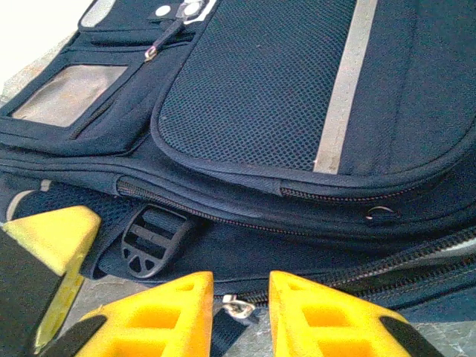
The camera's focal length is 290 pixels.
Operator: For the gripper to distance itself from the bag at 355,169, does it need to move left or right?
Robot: Left
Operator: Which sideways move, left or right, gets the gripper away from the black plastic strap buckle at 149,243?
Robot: Right
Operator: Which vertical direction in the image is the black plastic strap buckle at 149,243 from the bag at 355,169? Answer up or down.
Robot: Down
